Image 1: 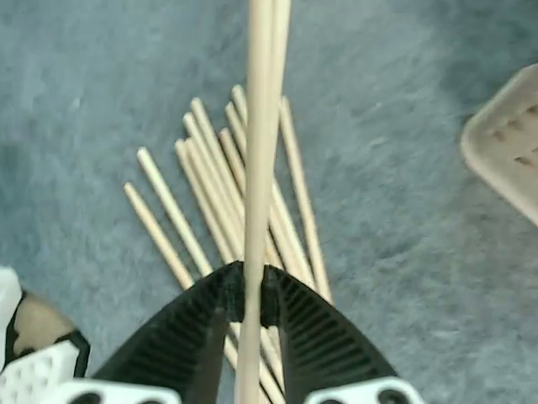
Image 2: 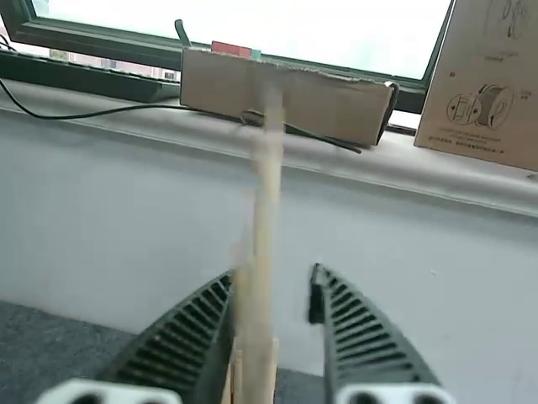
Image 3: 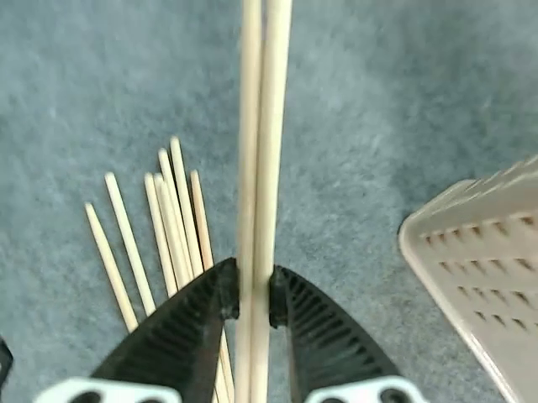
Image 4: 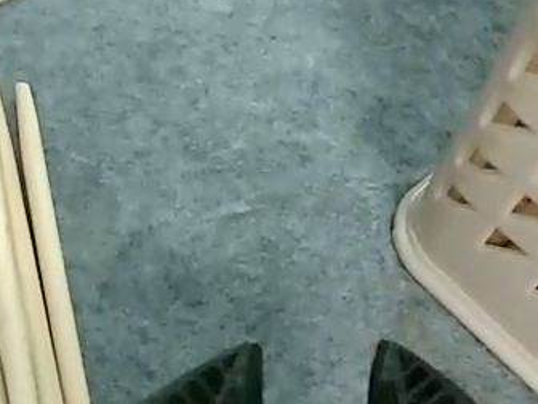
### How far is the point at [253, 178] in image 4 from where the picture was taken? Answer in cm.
20.3 centimeters

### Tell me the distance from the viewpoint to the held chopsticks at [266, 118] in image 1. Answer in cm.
10.8 centimeters

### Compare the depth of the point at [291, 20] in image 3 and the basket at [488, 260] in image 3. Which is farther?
the point at [291, 20] in image 3

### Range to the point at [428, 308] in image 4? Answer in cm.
19.0 centimeters

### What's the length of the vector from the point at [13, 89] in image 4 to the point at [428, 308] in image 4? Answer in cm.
12.9 centimeters

